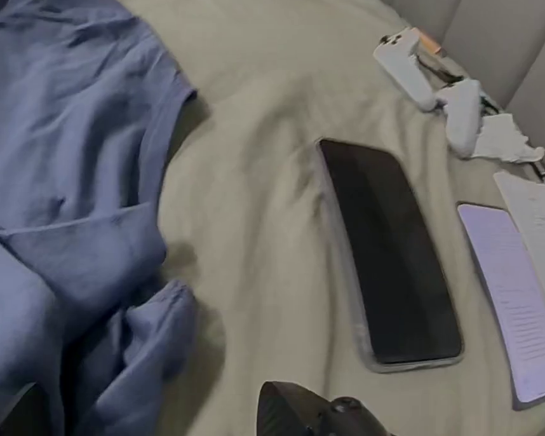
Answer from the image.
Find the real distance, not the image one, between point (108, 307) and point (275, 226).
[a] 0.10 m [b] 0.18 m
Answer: a
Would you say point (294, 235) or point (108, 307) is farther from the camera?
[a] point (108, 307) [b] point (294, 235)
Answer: b
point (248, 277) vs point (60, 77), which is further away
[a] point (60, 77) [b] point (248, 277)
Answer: a
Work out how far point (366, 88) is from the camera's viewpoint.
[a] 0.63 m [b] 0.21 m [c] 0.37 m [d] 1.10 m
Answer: c
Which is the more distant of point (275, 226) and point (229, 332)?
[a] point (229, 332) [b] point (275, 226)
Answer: b
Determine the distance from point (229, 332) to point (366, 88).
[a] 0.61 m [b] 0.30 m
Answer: b
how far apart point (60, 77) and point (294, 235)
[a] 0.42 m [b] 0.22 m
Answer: b
